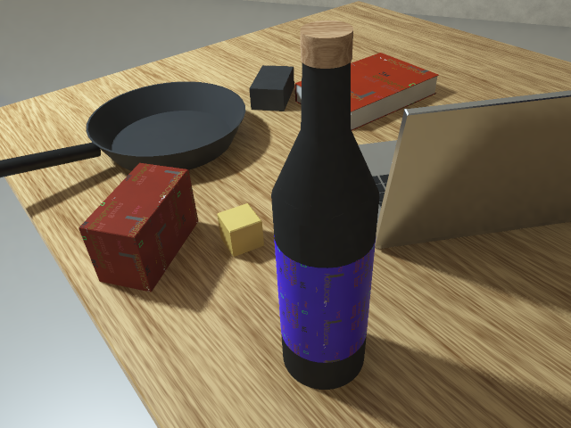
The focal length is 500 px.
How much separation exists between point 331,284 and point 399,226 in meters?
0.213

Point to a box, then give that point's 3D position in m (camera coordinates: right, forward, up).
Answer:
(141,226), at (-0.144, 0.502, -0.013)

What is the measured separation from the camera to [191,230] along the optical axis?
0.614m

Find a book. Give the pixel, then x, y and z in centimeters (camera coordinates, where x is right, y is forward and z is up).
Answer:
(383,87), at (16.2, 83.1, 20.9)

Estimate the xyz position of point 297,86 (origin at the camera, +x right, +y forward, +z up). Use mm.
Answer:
(21, 860, 220)

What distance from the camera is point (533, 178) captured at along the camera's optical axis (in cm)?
51.8

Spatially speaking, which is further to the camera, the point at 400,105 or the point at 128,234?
the point at 400,105

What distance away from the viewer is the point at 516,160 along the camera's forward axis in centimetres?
48.9

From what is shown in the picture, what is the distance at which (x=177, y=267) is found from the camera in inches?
22.35

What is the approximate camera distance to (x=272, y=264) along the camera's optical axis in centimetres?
56.6

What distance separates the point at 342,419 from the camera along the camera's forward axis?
1.373 feet

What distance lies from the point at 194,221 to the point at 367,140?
307mm

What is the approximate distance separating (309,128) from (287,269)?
110mm

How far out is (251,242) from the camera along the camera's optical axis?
577 mm

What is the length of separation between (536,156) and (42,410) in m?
1.247

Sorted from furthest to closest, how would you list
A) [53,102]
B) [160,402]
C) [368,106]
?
1. [53,102]
2. [368,106]
3. [160,402]

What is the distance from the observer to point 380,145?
732 mm

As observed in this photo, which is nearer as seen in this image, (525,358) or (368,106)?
(525,358)

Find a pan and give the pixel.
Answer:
(152, 129)

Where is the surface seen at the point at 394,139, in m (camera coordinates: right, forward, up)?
(0.167, 0.767, 0.114)
